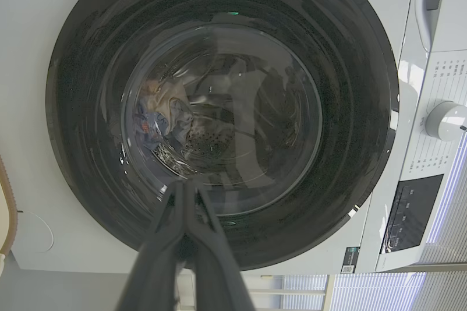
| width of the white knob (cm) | 5.4 |
